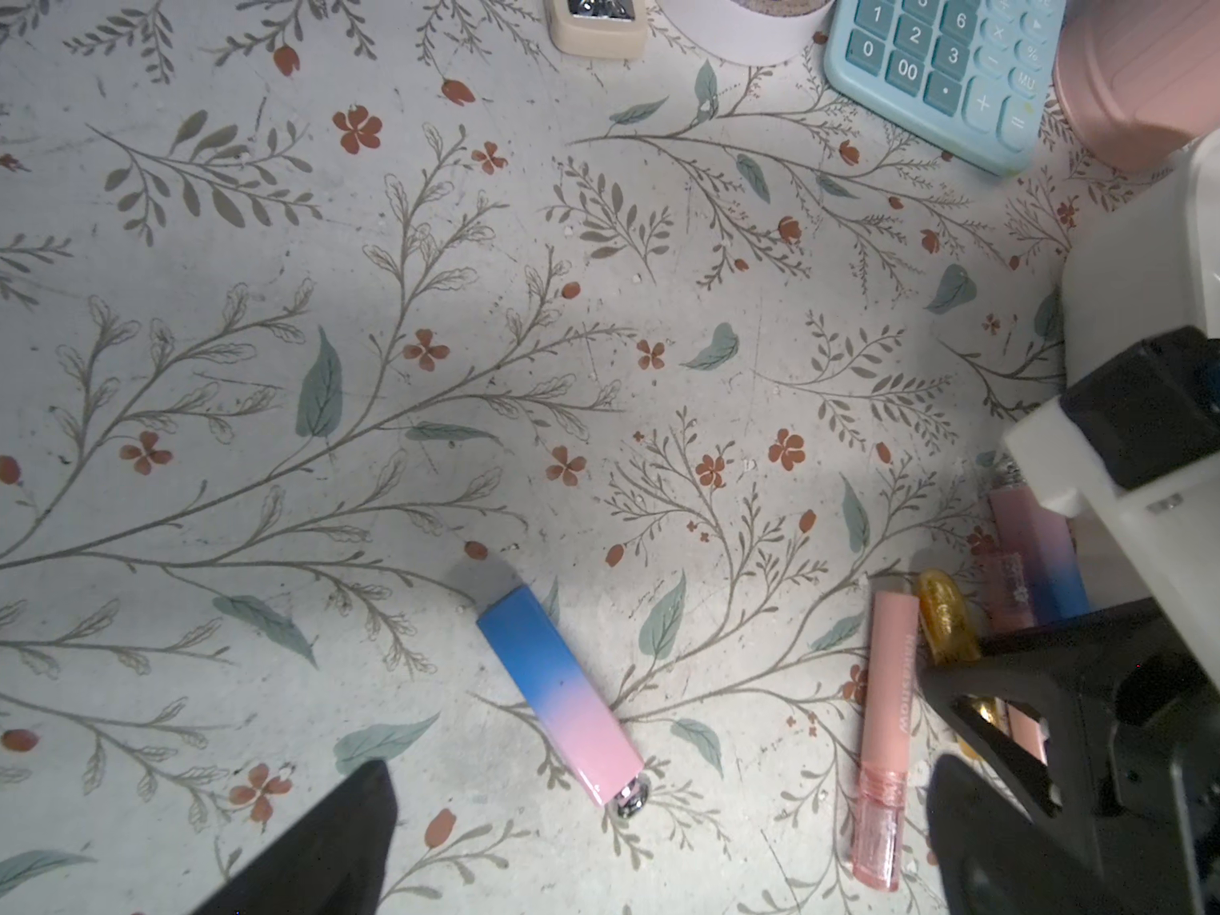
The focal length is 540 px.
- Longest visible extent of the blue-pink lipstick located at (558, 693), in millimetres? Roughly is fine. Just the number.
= 80
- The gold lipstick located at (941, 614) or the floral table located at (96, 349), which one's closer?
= floral table
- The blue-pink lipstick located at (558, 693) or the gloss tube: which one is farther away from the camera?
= gloss tube
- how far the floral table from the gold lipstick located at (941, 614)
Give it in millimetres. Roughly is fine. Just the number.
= 305
